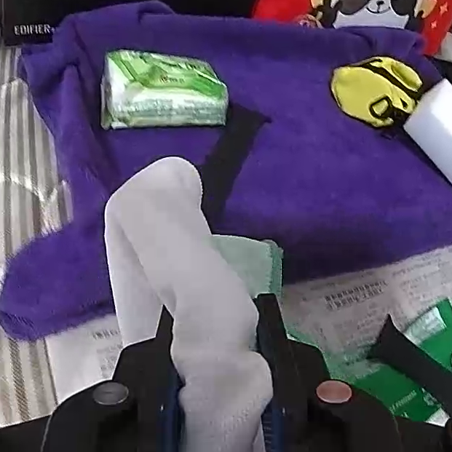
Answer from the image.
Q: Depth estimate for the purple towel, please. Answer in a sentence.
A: Seen from the camera, the purple towel lies at a depth of 11.0 in.
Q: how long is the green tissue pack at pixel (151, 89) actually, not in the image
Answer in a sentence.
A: Along its longest axis, the green tissue pack at pixel (151, 89) measures 3.1 in.
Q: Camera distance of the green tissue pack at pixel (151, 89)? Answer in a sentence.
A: The green tissue pack at pixel (151, 89) has a depth from the camera of 10.7 in.
